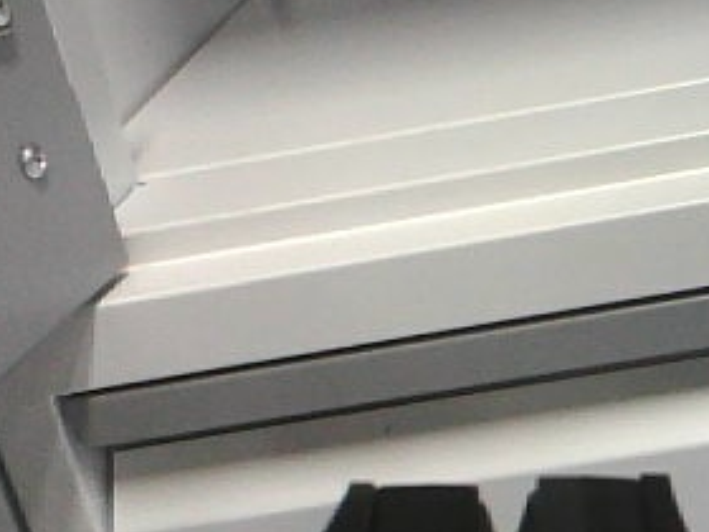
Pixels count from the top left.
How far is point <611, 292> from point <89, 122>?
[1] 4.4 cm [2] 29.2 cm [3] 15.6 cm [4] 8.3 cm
3
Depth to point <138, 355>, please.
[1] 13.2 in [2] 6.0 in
1
